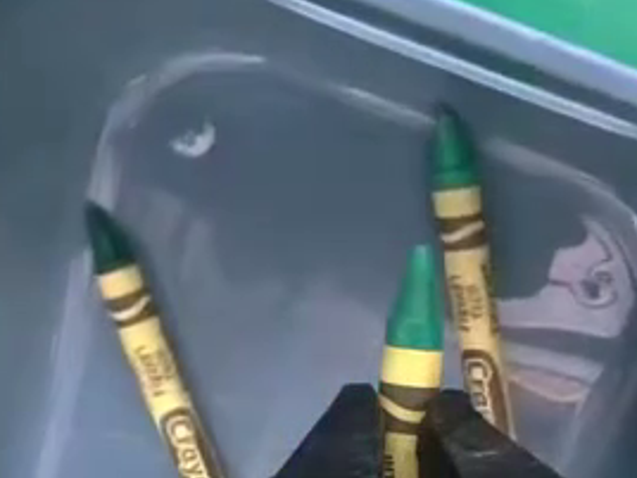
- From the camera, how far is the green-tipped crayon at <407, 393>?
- 0.102 meters
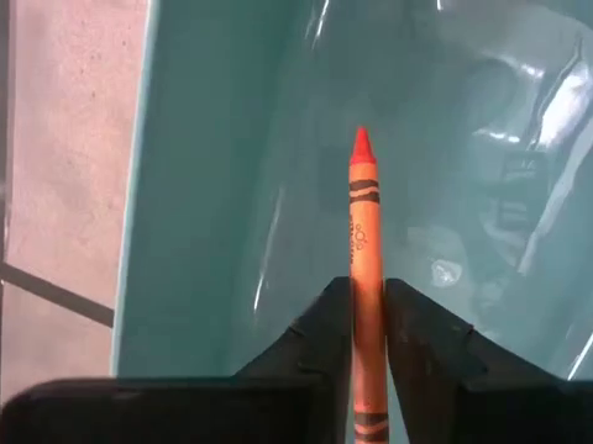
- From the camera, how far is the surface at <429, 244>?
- 0.163 meters
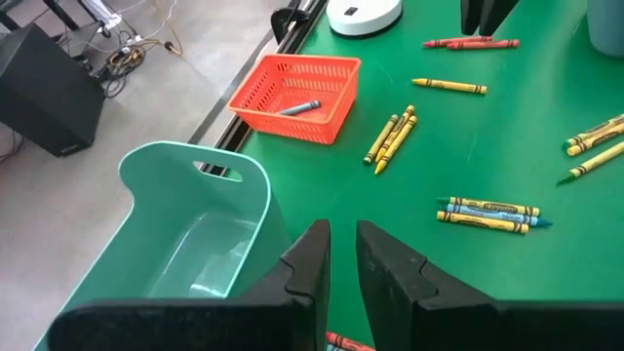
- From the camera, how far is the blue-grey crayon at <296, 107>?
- 0.447 meters
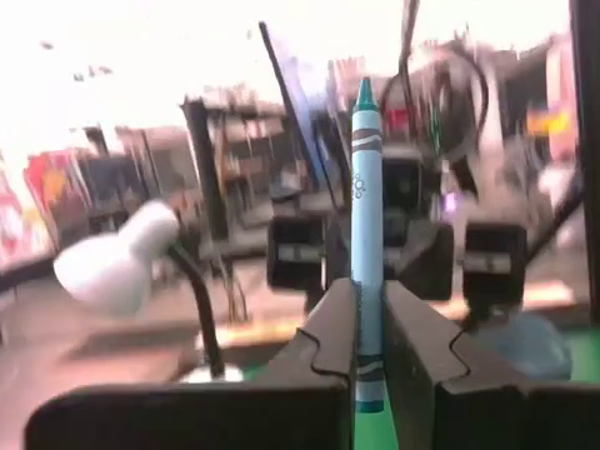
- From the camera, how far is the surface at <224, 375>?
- 0.652 meters
